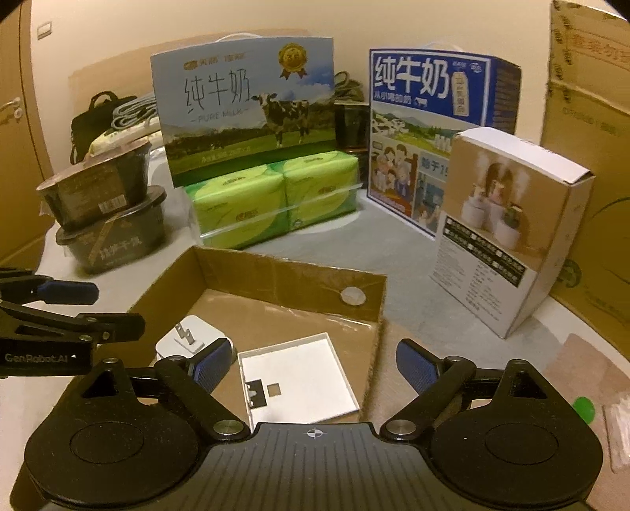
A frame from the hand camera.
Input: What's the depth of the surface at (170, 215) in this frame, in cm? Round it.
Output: 50 centimeters.
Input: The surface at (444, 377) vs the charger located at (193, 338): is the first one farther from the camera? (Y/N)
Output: N.
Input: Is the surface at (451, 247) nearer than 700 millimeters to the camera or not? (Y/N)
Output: Y.
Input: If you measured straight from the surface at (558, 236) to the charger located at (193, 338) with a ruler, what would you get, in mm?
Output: 339 millimeters.
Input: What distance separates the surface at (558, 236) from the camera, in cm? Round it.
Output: 19 centimeters.
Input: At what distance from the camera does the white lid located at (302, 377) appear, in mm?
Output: 245 millimeters.
